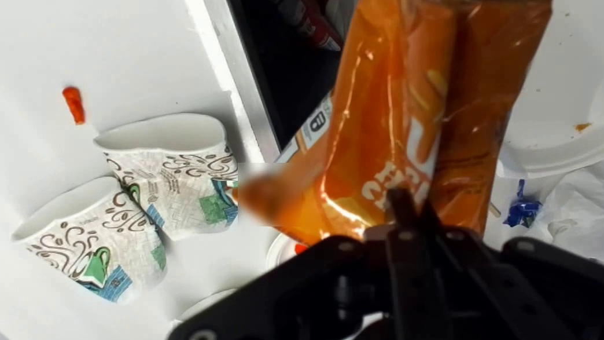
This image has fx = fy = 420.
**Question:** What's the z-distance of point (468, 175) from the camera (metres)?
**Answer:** Approximately 0.157 m.

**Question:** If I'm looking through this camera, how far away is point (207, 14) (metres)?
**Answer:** Approximately 0.328 m.

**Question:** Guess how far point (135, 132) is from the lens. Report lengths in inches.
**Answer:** Approximately 14.2 in.

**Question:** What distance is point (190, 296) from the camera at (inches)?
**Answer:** Approximately 19.5 in.

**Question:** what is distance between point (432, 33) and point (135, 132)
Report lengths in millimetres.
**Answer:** Approximately 295 mm.

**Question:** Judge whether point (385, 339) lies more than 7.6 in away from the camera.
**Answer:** No.

